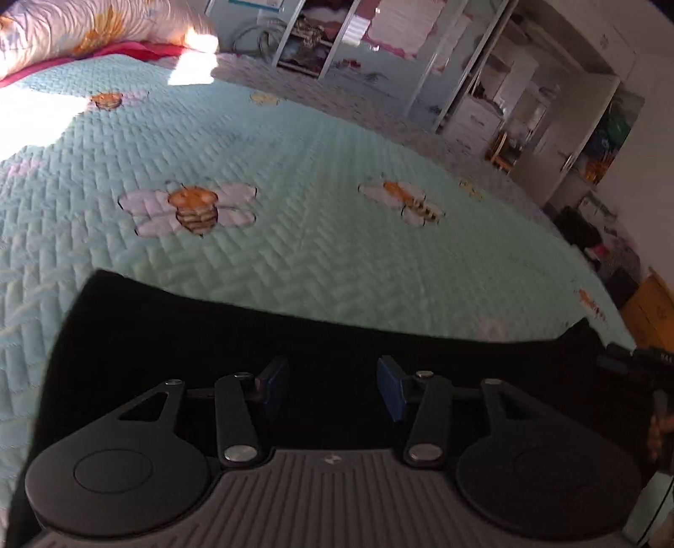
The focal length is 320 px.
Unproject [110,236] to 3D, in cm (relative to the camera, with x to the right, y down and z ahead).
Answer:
(-15.8, -3.5, 18.2)

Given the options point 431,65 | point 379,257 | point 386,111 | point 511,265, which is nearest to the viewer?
point 379,257

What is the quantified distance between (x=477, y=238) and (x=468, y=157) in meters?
0.93

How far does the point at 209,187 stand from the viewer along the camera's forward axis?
275 mm

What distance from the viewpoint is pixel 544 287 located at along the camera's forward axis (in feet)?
1.52

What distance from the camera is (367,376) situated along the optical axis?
0.17 metres

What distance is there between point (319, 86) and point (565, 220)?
1568 mm

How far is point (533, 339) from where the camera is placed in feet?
1.03

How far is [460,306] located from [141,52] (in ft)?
3.68

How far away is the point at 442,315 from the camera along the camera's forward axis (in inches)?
10.67

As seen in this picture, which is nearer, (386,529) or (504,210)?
(386,529)

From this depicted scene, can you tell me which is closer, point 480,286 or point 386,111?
point 480,286

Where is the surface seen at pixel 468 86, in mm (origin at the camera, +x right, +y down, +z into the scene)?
(1048, -1524, 1870)

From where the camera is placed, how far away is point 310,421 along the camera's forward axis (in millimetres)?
141

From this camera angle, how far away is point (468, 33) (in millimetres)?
1576

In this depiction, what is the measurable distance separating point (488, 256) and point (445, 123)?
2158 millimetres

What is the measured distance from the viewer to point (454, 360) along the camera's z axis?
0.662 ft
